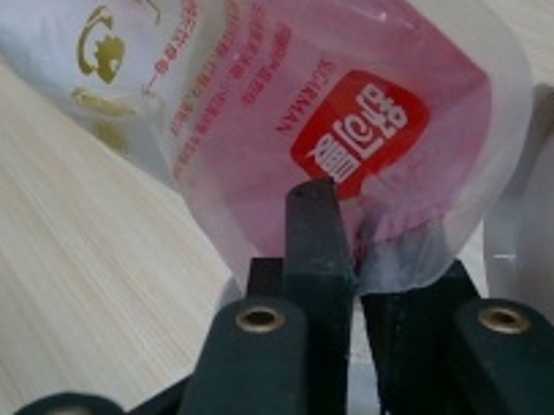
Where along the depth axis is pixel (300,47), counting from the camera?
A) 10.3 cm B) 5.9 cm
A) 10.3 cm
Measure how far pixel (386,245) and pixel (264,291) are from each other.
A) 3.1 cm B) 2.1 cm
B) 2.1 cm
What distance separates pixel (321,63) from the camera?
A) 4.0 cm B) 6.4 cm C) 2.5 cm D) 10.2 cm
D) 10.2 cm
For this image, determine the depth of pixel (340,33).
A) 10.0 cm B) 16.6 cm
A) 10.0 cm
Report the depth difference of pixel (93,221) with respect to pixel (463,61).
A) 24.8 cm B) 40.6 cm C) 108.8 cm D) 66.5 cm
A) 24.8 cm
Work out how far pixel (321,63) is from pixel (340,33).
0.6 cm
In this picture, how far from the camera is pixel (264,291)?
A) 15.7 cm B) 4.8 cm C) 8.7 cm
C) 8.7 cm
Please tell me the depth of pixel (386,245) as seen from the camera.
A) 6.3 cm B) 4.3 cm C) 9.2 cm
C) 9.2 cm
